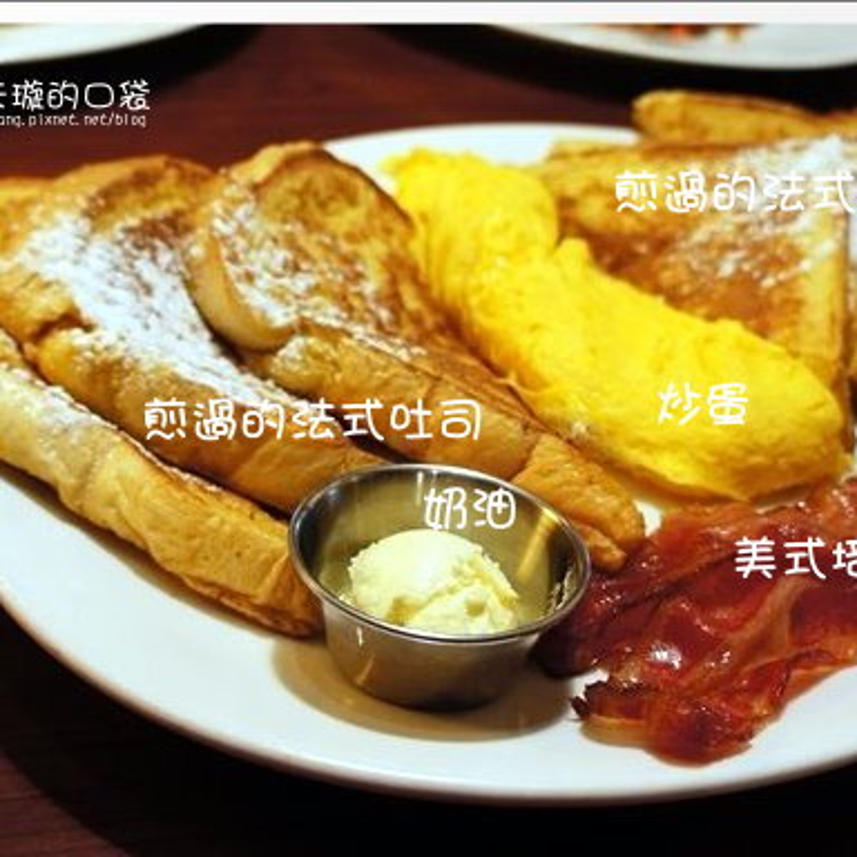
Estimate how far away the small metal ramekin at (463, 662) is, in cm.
22.4
